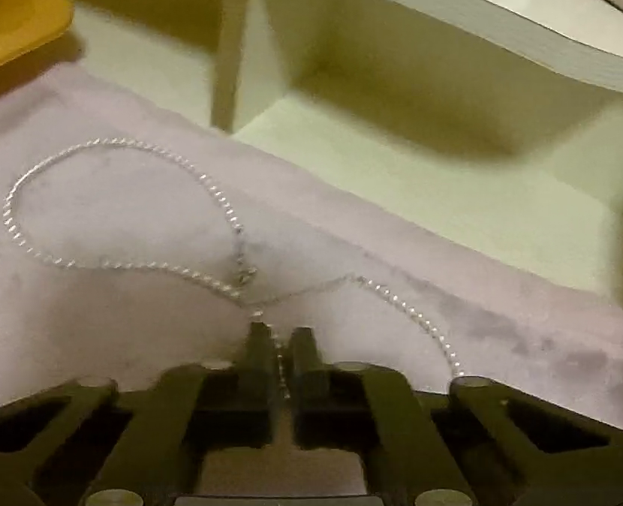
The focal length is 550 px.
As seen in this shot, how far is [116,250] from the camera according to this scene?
0.603 ft

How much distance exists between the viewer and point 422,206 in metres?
0.24

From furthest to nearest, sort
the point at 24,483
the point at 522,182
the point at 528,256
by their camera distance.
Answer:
the point at 522,182
the point at 528,256
the point at 24,483

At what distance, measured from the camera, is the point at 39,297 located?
0.16 meters

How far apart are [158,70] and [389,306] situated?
17.4 centimetres

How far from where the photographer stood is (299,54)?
26.4cm

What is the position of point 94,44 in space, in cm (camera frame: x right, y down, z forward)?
(-12.0, -11.4, 28.0)

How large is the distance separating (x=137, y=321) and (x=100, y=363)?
0.062ft

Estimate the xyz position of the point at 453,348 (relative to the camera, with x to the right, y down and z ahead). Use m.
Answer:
(0.047, 0.032, 0.182)

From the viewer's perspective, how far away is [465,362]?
17.9 cm

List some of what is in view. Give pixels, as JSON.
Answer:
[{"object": "silver chain necklace", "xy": [122, 206]}]

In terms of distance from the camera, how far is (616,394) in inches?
6.95

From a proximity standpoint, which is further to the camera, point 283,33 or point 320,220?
point 283,33

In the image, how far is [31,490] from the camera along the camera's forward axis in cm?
5.6

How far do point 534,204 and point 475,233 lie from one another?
4.6cm

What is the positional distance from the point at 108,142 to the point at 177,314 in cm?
9.0

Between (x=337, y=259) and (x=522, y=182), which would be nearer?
(x=337, y=259)

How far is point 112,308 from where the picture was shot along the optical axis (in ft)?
0.55
